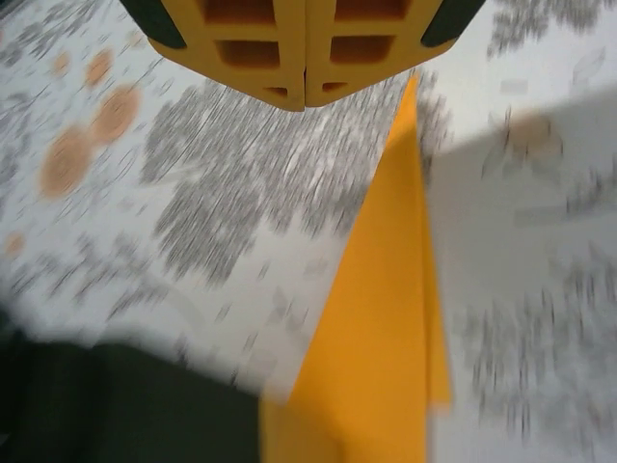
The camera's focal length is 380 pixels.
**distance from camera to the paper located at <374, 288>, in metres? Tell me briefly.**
Somewhere near 0.114 m.

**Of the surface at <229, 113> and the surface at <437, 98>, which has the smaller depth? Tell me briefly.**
The surface at <437, 98>, by the look of it.

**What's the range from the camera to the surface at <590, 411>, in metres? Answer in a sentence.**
I'd estimate 0.087 m.

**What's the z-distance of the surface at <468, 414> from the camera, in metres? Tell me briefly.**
Around 0.097 m.

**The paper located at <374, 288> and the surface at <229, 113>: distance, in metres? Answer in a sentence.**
It comes to 0.093 m.

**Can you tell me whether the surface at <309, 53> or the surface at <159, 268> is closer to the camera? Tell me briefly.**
Closer: the surface at <309, 53>

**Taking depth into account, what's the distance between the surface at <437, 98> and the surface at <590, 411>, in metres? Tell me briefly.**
Roughly 0.092 m.

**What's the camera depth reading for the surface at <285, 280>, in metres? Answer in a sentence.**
I'd say 0.127 m.

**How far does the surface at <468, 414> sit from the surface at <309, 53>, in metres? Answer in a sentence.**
It's about 0.093 m.

